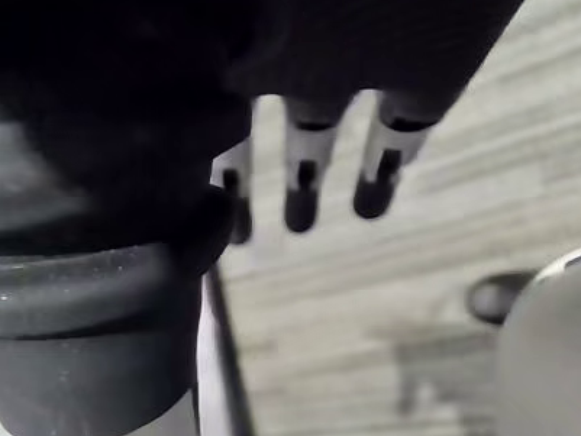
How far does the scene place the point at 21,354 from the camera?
59mm

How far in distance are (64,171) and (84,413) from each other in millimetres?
39

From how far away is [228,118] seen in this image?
64 mm

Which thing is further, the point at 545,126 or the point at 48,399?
the point at 545,126

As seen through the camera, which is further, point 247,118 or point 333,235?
point 333,235

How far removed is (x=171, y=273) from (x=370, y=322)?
608 millimetres

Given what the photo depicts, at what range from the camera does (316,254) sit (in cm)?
69.0

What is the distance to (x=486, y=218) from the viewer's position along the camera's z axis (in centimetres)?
59.9

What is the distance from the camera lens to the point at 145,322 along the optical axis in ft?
0.208

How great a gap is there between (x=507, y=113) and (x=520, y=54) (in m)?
0.078

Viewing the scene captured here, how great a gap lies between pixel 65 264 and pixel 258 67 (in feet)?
0.155

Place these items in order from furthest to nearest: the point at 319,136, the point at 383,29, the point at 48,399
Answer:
the point at 319,136
the point at 383,29
the point at 48,399

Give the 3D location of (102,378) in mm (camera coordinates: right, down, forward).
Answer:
(-29, 24, 63)

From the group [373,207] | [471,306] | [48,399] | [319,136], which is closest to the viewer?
[48,399]

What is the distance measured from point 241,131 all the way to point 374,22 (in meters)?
0.034

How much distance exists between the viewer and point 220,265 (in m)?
0.761

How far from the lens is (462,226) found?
0.608 meters

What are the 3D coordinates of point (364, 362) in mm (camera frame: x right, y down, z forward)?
(109, 214, 631)

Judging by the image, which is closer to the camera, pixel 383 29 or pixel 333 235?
pixel 383 29

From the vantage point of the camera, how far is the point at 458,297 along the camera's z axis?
0.593 meters

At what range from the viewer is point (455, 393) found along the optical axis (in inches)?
22.55

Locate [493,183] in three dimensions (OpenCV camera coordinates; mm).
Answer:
(265, -43, 604)
